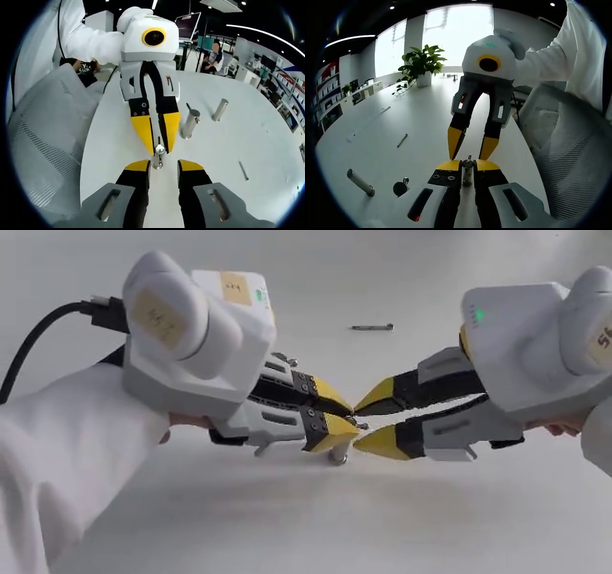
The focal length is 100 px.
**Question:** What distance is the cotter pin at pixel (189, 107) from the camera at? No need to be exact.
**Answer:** 0.18 m.

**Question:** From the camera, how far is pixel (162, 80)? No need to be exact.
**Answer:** 0.13 m.

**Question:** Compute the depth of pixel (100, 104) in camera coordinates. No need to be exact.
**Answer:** 0.26 m.

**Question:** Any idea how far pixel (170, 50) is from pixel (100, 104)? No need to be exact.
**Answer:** 0.25 m.

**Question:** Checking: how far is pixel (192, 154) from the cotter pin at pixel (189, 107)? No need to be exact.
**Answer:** 0.09 m.

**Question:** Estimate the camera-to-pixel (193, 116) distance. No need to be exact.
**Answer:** 0.16 m.

